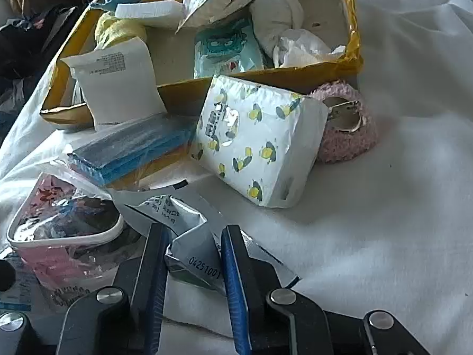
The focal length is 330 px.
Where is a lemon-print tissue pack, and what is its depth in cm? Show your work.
Pixel: (258, 135)
Edge pixels: (240, 193), (273, 87)
Apparent size = sqrt((273 - 240)^2 + (193 - 87)^2) = 111 px
True size: about 5.7 cm
Depth = focal length * true size / apparent size = 330 * 5.7 / 111 = 16.9 cm
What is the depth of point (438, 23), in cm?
21.8
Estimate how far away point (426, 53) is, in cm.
20.3
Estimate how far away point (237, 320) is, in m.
0.075
